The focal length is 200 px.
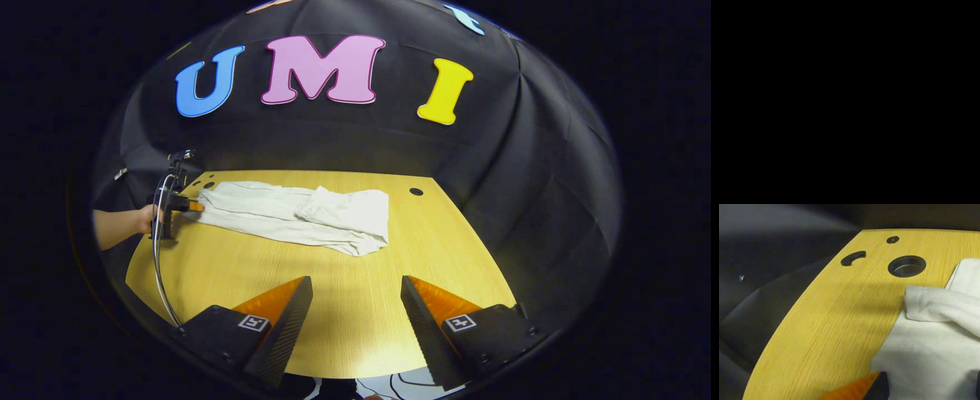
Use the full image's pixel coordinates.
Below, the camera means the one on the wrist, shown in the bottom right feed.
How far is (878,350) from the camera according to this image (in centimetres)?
17.2

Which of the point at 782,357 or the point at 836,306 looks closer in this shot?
the point at 782,357

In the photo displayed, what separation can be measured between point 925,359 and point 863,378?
0.183 feet

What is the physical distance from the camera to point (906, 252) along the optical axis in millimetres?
282

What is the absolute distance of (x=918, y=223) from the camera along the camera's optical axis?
1.025 feet

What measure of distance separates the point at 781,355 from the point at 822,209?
302 mm

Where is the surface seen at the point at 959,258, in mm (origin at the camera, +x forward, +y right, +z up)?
(235, 153, 73)

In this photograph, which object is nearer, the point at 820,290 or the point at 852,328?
the point at 852,328

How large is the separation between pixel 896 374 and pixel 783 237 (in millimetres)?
379

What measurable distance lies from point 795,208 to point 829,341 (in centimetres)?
30.8

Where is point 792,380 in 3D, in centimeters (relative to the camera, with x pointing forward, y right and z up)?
(18.3, -6.9, -8.8)

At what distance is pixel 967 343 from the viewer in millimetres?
139

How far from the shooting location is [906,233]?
333mm

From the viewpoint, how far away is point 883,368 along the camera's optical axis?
0.16 m

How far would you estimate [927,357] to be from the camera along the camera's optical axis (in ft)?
0.48

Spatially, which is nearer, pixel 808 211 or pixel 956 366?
pixel 956 366

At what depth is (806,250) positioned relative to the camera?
41.3cm
